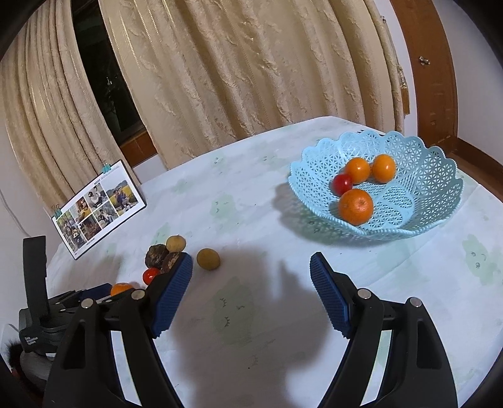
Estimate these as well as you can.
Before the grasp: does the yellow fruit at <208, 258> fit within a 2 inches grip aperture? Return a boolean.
true
